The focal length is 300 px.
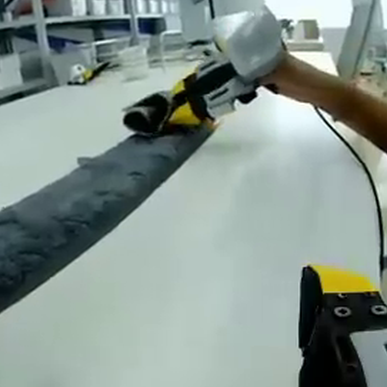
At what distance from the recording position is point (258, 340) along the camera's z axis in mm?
158

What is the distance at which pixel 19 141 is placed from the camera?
52.1 cm

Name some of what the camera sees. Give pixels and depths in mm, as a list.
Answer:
- white table (204, 269): 216 mm

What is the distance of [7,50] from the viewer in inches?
93.11

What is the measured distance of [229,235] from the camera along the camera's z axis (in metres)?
0.249

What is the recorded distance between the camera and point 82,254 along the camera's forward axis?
23.4 centimetres

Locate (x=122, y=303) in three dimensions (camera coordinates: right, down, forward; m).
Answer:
(-0.044, 0.075, 0.189)

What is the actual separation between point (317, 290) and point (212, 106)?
30.5 centimetres

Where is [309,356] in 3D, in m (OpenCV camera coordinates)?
(0.041, 0.054, 0.085)

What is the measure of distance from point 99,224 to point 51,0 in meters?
3.351

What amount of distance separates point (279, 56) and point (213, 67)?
98mm

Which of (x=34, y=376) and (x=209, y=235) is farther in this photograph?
(x=209, y=235)

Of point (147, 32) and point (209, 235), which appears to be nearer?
point (209, 235)

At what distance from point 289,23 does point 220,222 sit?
3.917 metres

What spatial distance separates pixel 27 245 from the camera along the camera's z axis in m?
0.206

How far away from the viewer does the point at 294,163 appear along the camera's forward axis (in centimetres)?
35.3

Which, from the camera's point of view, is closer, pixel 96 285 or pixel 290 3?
pixel 96 285

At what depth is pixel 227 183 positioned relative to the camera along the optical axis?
0.326m
